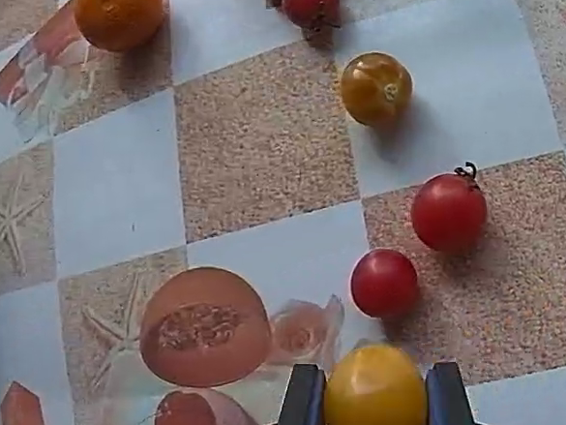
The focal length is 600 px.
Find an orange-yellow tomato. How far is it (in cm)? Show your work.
Location: (372, 86)
Endpoints: (339, 88), (411, 88)
Size in pixels = 411 - 339 = 72 px
Actual size ~ 2.2 cm
Distance = focal length * actual size / size in pixels = 600 * 2.2 / 72 = 18.3 cm
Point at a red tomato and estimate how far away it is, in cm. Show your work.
Location: (447, 217)
Endpoints: (437, 176), (461, 250)
Size in pixels = sqrt((461 - 437)**2 + (250 - 176)**2) = 78 px
Actual size ~ 2.2 cm
Distance = focal length * actual size / size in pixels = 600 * 2.2 / 78 = 16.9 cm
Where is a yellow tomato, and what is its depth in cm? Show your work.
Location: (377, 401)
Endpoints: (324, 395), (426, 395)
Size in pixels = 426 - 324 = 102 px
Actual size ~ 1.9 cm
Distance = focal length * actual size / size in pixels = 600 * 1.9 / 102 = 11.2 cm
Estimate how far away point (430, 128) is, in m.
0.188
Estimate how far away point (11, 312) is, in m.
0.225
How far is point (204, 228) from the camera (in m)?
0.204
